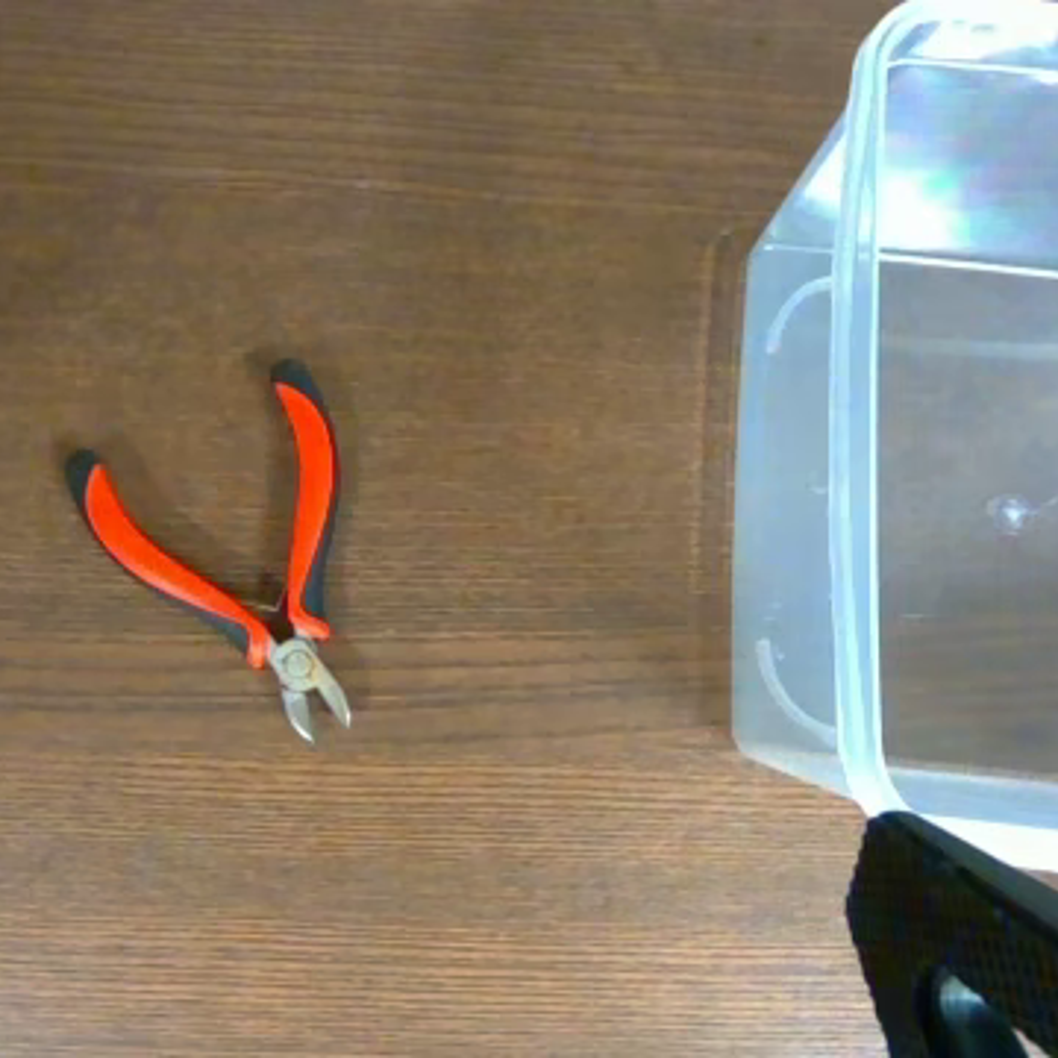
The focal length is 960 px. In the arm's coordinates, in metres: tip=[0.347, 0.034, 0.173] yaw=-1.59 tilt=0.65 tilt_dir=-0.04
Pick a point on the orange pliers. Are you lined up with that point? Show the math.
Orange pliers: at (277, 650)
Going straight down, the gripper lands at: (397, 771)
Gap right in the picture ~ -0.035 m
Gap up in the picture ~ 0.033 m
Picture right, in the arm's axes = (cos(yaw), sin(yaw)) = (cos(-1.59), sin(-1.59)) = (-0.019, -1.000)
Picture up, in the arm's axes = (-sin(yaw), cos(yaw)) = (1.000, -0.019)
Move = gap right * picture right + gap up * picture up = -0.035 * (-0.019, -1.000) + 0.033 * (1.000, -0.019) = (0.034, 0.034) m
Target = tip + move = (0.347, 0.034) + (0.034, 0.034) = (0.381, 0.068) m
Length of the move = sqrt(0.034**2 + 0.034**2) = 0.048 m
Lined up (within 0.02 m)? 0.048 >= 0.02, so no
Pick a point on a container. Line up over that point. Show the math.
Container: at (1041, 509)
Going straight down, the gripper lands at: (397, 771)
Gap right in the picture ~ 0.199 m
Gap up in the picture ~ 0.080 m
Picture right, in the arm's axes = (cos(yaw), sin(yaw)) = (cos(-1.59), sin(-1.59)) = (-0.019, -1.000)
Picture up, in the arm's axes = (-sin(yaw), cos(yaw)) = (1.000, -0.019)
Move = gap right * picture right + gap up * picture up = 0.199 * (-0.019, -1.000) + 0.080 * (1.000, -0.019) = (0.076, -0.201) m
Target = tip + move = (0.347, 0.034) + (0.076, -0.201) = (0.423, -0.167) m
Length of the move = sqrt(0.076**2 + (-0.201)**2) = 0.215 m
Lined up before moving (within 0.02 m)? 0.215 >= 0.02, so no
